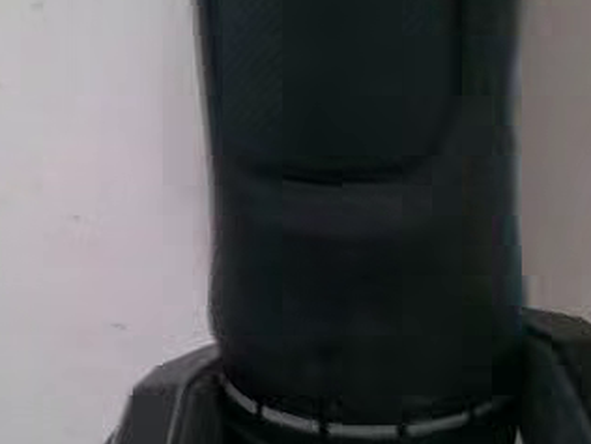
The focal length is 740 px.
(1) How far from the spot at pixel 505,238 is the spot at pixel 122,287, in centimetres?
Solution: about 7.6 cm
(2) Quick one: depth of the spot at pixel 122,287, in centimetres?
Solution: about 13.0 cm
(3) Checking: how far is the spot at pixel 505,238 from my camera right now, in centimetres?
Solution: about 7.6 cm
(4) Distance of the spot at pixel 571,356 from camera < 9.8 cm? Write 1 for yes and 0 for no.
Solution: 1
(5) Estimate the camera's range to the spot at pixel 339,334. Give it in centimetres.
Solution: about 7.4 cm
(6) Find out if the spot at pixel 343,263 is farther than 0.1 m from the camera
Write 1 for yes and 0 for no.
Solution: 0
